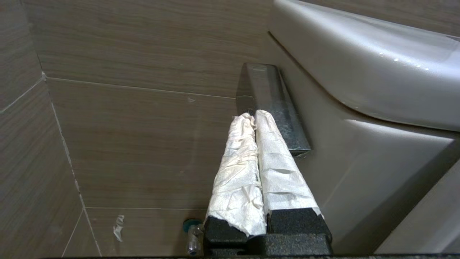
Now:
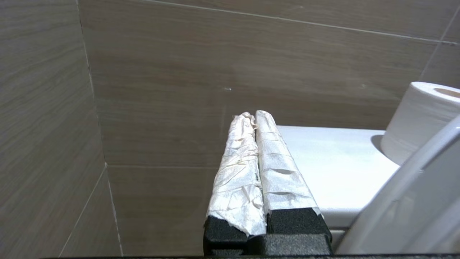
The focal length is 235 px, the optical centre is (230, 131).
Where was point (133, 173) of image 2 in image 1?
[86, 92]
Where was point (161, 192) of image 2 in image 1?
[128, 126]
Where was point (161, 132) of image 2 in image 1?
[123, 26]
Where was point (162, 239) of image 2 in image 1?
[132, 191]
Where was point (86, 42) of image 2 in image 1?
out of view
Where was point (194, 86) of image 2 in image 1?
out of view
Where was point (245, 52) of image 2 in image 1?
out of view
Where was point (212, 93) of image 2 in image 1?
out of view
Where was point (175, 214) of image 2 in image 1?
[148, 158]
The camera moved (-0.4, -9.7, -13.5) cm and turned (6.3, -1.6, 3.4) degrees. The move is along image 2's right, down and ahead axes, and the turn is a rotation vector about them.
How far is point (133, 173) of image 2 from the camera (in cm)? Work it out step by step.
In image 1: (86, 92)
Lens distortion: small
With the camera's turn undone = (86, 92) rotated by (-6.3, 1.6, -3.4) degrees = (95, 127)
Shift in y = 127 - 173 = -46 px
Pixels from centre = 127 - 131 = -4 px
Depth = (focal length · move down - pixels from centre · move ahead) / shift = (235 · (-9.7) - (-4) · (-13.5)) / (-46) = (-2279.5 - 54) / (-46) = -2333.5 / (-46) = 50.7 cm
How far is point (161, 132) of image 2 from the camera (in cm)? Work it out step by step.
In image 1: (123, 26)
Lens distortion: small
With the camera's turn undone = (123, 26) rotated by (-6.3, 1.6, -3.4) degrees = (130, 63)
Shift in y = 63 - 132 = -69 px
Pixels from centre = 63 - 131 = -68 px
Depth = (focal length · move down - pixels from centre · move ahead) / shift = (235 · (-9.7) - (-68) · (-13.5)) / (-69) = (-2279.5 - 918) / (-69) = -3197.5 / (-69) = 46.3 cm
